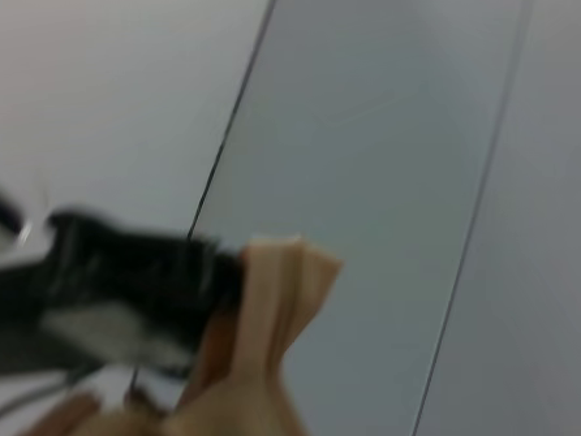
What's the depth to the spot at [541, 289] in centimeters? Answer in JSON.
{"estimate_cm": 56.1}
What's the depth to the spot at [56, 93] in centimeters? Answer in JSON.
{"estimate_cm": 86.0}
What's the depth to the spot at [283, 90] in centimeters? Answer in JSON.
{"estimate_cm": 89.3}
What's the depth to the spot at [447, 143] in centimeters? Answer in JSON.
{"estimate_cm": 68.1}
